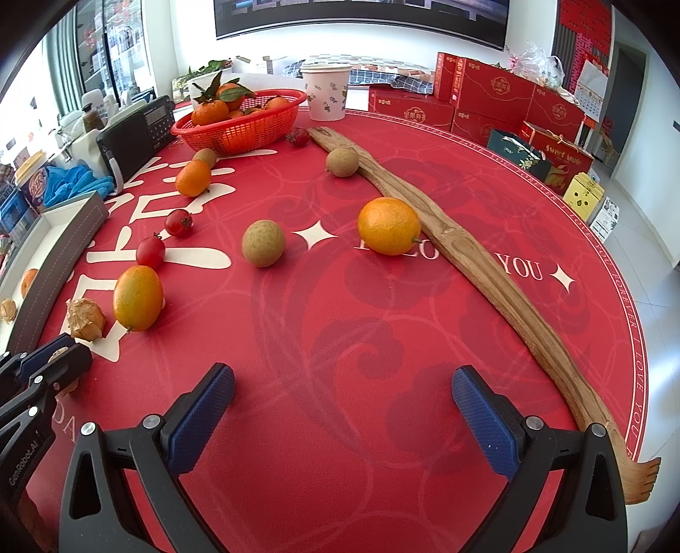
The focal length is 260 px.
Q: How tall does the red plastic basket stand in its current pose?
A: 0.051 meters
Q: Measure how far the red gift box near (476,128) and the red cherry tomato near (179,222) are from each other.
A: 1.379 meters
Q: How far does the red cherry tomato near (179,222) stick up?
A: 0.018 meters
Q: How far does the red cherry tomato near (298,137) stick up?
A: 0.020 meters
